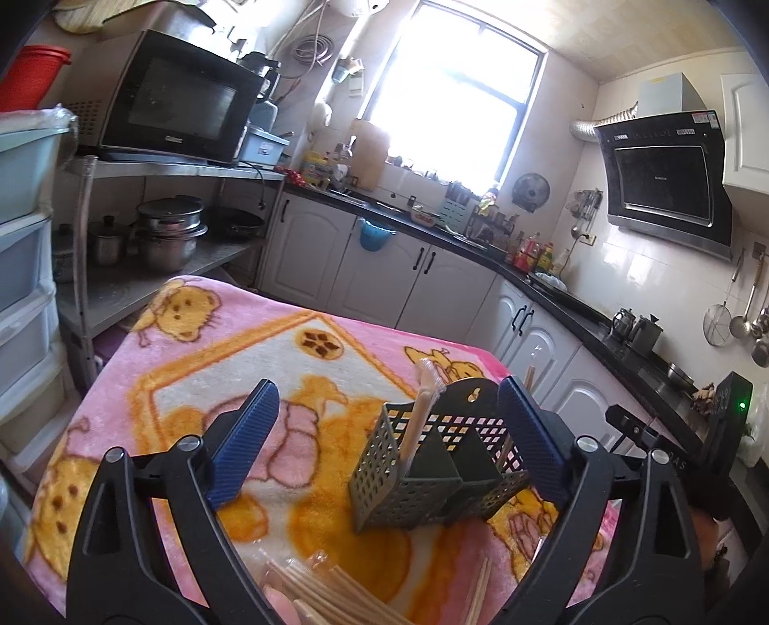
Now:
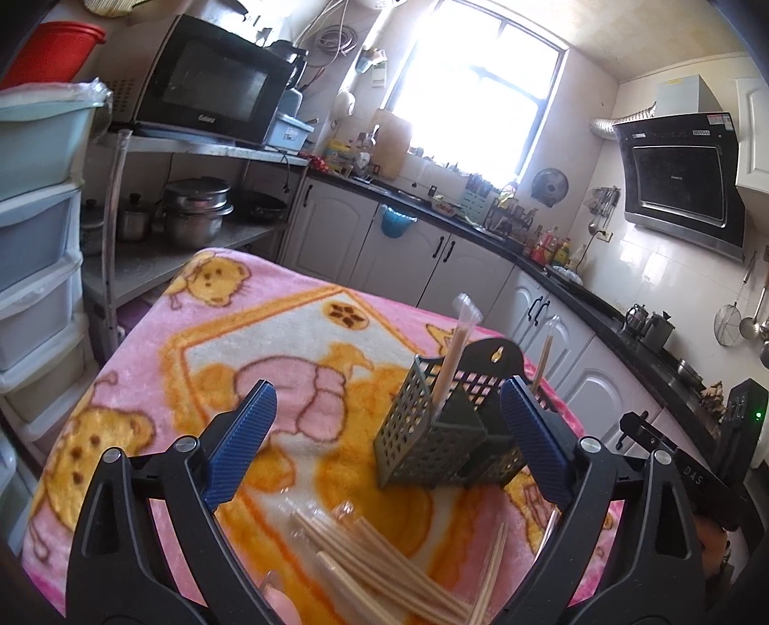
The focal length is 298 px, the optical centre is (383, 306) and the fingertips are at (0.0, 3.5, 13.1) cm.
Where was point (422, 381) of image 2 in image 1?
[390, 433]
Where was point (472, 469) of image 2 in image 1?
[451, 510]
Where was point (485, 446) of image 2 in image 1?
[461, 492]
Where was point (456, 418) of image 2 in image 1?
[429, 466]
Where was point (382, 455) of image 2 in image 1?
[356, 499]
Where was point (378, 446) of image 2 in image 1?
[353, 489]
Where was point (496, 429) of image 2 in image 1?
[473, 471]
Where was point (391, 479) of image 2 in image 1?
[368, 523]
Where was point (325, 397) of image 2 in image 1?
[296, 438]
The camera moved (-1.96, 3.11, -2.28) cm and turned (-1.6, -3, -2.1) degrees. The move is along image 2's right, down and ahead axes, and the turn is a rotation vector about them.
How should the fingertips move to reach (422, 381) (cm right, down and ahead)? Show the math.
Same point in image 1: (390, 433)
Lens distortion: too large to triangulate
Depth by eye ≈ 24.4 cm
Right of the camera ≈ 3.3 cm
Down from the camera ≈ 6.3 cm
From the fingertips = (right, down, depth) - fingertips = (3.3, 6.3, 24.4) - (0.0, 3.5, 13.1) = (3.3, 2.8, 11.3) cm
Is that point where the fingertips would close? no
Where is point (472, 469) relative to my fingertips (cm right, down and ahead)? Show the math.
Same point in image 1: (451, 510)
Lens distortion: too large to triangulate
Depth by eye ≈ 27.2 cm
Right of the camera ≈ 9.4 cm
Down from the camera ≈ 17.4 cm
From the fingertips = (right, down, depth) - fingertips = (9.4, 17.4, 27.2) - (0.0, 3.5, 13.1) = (9.4, 13.9, 14.1) cm
Is that point where the fingertips would close? no
